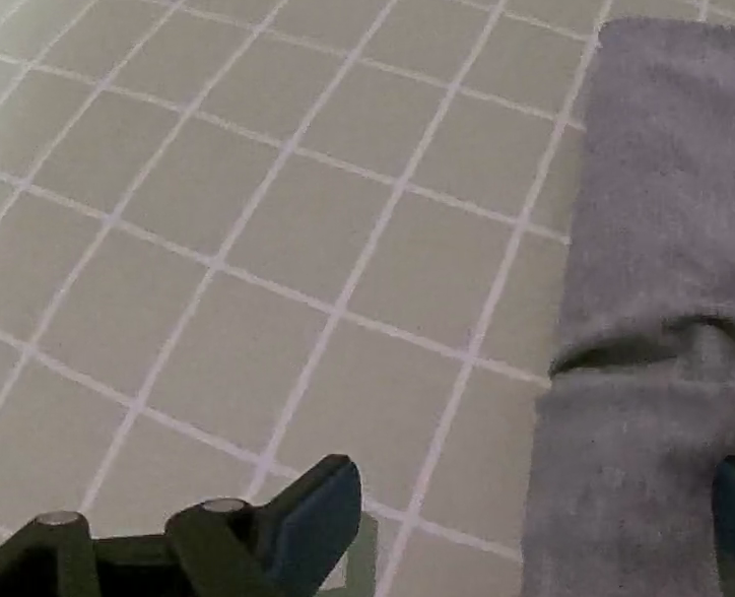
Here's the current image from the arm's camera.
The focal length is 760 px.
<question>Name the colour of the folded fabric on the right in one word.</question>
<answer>Grey</answer>
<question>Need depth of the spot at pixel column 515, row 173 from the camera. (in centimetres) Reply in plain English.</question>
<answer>It's roughly 24.1cm from the lens.</answer>
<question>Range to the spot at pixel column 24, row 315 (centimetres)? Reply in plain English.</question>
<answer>The depth is 21.7cm.</answer>
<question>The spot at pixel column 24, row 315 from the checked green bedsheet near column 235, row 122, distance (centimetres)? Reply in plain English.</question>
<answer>My estimate is 9.5cm.</answer>
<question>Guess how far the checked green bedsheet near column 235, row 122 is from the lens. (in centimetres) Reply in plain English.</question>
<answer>The depth is 25.4cm.</answer>
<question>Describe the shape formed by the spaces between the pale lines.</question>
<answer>They are four-sided, like squares seen at an angle.</answer>
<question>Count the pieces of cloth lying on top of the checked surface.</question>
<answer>Just one.</answer>
